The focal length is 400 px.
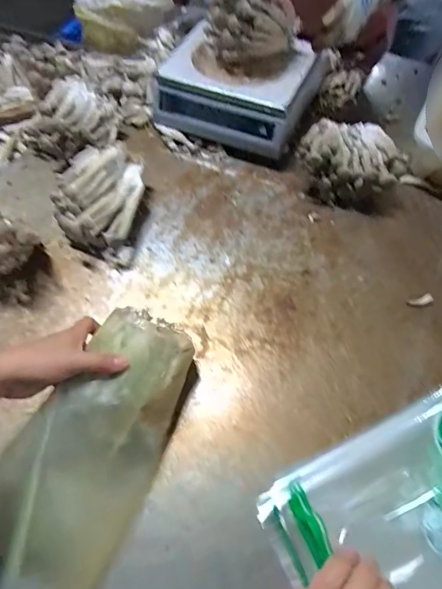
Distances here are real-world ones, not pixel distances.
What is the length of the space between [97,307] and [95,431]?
218 millimetres

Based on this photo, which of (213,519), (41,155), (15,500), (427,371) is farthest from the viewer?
(41,155)

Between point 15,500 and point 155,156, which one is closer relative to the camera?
point 15,500

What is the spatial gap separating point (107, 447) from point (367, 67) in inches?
37.85

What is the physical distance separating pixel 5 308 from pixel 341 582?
0.541 meters

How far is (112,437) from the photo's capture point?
0.440m

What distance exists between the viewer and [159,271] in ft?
2.075

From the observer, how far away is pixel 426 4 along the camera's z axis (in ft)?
3.835

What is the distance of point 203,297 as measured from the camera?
605 millimetres

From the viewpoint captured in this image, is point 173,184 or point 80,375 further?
point 173,184

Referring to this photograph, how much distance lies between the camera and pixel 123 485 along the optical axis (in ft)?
1.519

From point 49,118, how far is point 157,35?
43.2 centimetres

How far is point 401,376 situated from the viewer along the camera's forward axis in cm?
54.3

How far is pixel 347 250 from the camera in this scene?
2.109ft

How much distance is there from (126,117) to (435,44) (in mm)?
1125

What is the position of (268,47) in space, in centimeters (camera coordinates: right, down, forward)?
(8.4, -43.2, 68.0)

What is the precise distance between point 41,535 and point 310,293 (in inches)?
17.46

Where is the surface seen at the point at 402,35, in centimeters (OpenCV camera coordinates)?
(57.3, -82.0, 122.5)

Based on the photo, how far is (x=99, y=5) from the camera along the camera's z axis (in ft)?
3.555

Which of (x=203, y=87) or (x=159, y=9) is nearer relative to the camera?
(x=203, y=87)

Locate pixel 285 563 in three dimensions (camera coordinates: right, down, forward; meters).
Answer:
(0.068, 0.283, 0.431)

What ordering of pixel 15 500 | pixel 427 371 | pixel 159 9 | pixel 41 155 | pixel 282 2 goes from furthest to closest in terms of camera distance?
pixel 159 9 → pixel 41 155 → pixel 282 2 → pixel 427 371 → pixel 15 500

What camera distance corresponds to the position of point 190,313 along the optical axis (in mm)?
589
